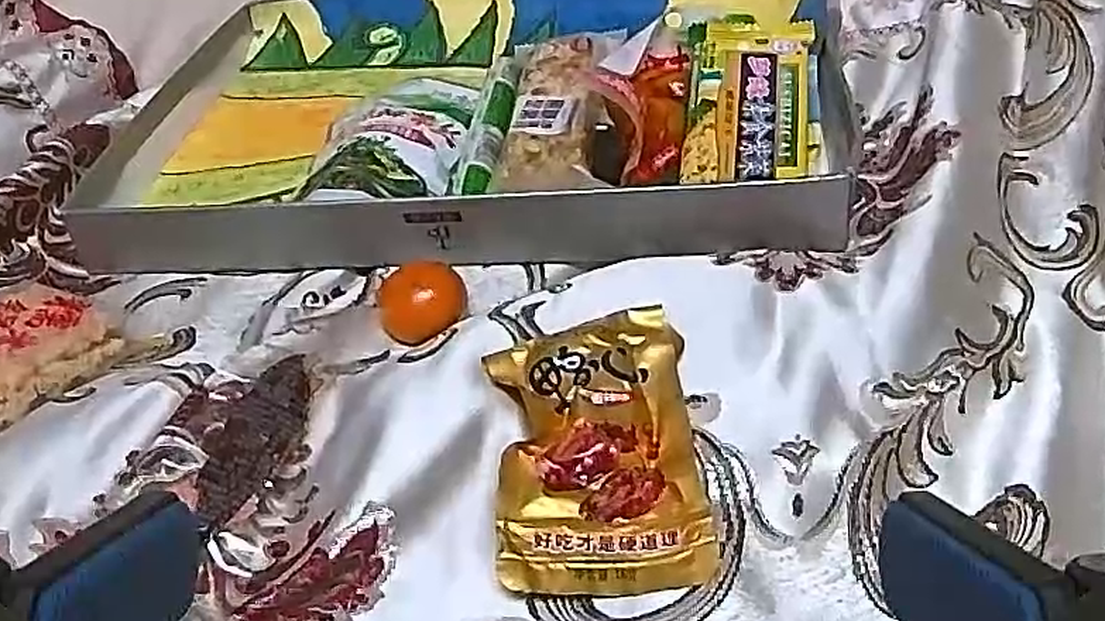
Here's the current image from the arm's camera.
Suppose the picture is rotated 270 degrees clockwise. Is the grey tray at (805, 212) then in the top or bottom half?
top
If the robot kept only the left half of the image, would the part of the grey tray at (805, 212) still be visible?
no
